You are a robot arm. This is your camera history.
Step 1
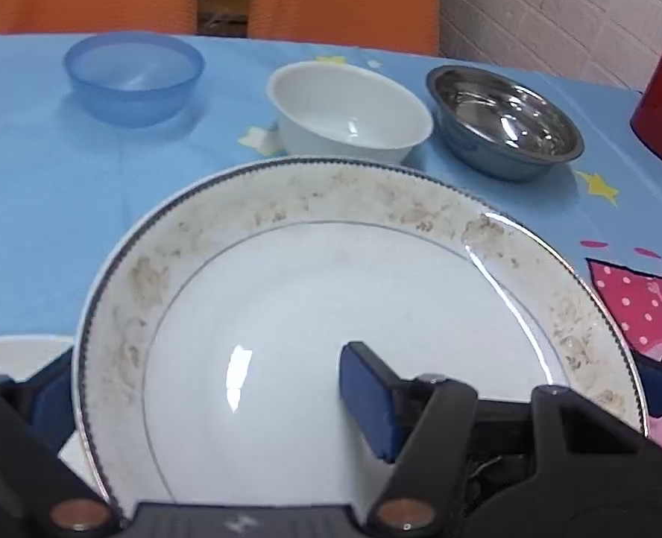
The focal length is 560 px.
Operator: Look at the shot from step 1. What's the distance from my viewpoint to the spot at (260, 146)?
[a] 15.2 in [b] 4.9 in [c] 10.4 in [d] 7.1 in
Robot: [a]
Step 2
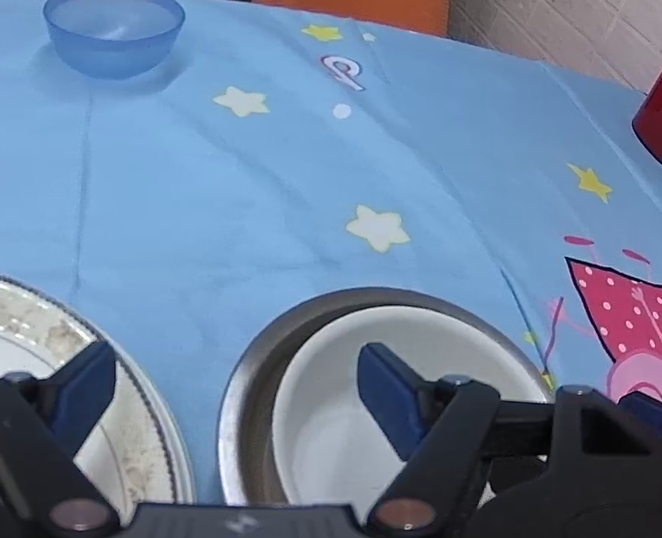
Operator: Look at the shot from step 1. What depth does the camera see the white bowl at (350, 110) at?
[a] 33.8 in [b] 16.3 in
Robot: [b]
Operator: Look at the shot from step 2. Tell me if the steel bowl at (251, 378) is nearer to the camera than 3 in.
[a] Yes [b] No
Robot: [b]
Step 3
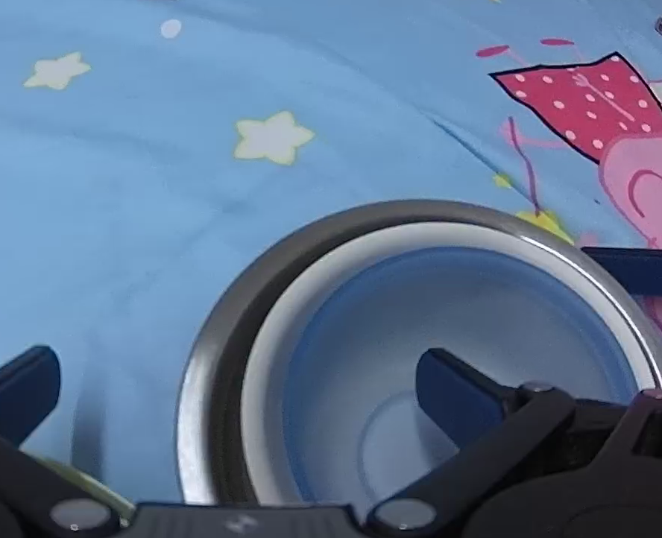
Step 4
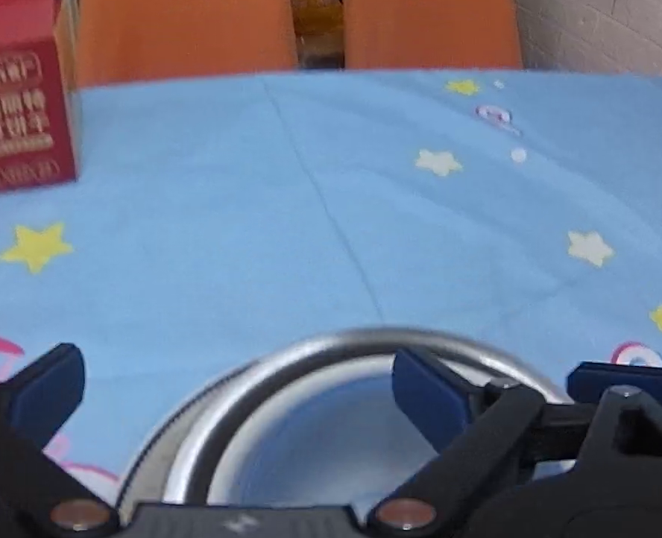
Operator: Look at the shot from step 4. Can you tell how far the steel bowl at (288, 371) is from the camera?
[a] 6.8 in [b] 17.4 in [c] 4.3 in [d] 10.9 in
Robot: [a]
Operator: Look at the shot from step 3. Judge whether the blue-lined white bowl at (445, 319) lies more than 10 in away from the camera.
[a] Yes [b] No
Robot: [b]
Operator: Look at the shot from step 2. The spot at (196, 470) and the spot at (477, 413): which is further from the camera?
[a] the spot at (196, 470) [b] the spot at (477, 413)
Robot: [a]
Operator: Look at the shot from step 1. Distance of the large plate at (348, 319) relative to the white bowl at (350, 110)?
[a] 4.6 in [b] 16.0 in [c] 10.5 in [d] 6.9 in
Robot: [c]
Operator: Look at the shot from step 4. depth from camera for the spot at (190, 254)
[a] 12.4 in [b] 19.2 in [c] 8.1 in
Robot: [a]
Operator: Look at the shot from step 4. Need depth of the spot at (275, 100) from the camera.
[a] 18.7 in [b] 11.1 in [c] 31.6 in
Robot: [a]
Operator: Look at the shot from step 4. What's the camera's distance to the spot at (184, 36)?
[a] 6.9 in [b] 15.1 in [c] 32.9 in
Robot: [c]
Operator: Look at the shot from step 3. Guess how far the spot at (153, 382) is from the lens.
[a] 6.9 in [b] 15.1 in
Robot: [a]
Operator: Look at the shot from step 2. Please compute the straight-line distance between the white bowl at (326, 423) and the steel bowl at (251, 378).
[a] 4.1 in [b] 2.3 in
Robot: [b]
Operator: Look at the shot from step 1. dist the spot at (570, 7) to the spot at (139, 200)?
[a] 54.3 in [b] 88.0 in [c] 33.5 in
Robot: [c]
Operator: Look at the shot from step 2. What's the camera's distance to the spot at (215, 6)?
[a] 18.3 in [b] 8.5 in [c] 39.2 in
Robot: [a]
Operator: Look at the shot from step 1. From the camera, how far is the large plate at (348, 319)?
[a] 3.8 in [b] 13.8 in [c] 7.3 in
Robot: [c]
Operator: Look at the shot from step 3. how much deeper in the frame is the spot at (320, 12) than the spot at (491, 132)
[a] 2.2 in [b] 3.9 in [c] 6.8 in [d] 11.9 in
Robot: [a]
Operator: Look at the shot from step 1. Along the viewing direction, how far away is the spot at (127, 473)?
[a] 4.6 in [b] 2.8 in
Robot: [a]
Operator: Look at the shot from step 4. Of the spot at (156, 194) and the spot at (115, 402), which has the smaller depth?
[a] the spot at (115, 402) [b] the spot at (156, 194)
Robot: [a]
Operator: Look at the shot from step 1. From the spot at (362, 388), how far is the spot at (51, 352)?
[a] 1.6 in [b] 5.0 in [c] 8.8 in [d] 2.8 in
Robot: [b]
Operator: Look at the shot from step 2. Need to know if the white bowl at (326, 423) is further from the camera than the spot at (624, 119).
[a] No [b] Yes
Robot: [a]
